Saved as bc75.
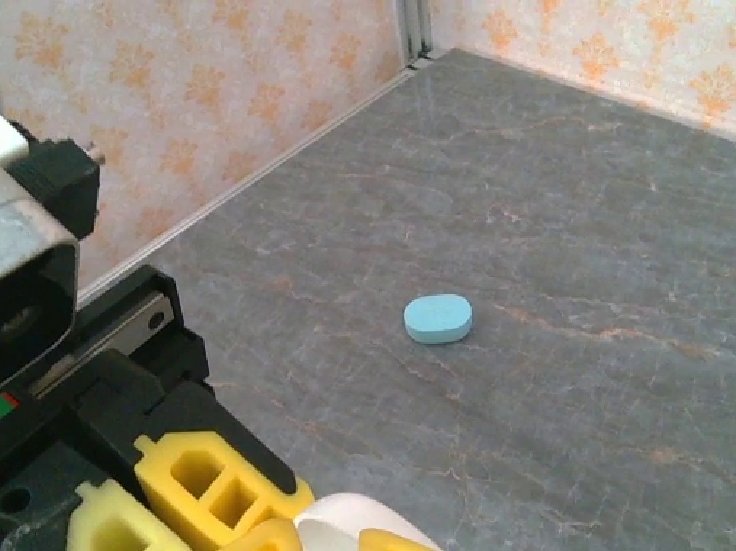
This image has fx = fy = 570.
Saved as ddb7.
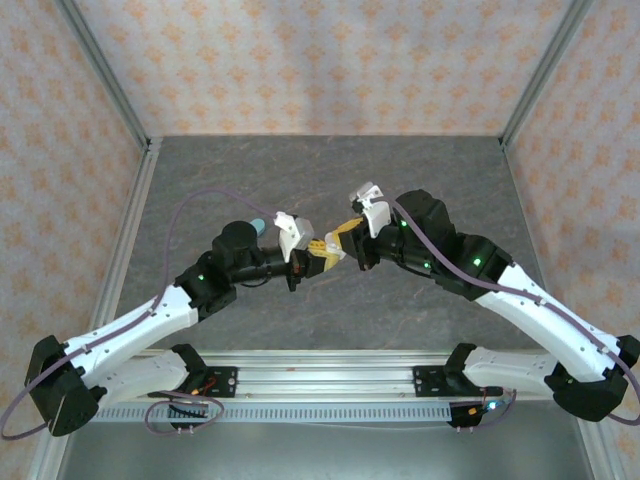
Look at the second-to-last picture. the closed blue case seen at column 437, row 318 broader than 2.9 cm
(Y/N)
Y
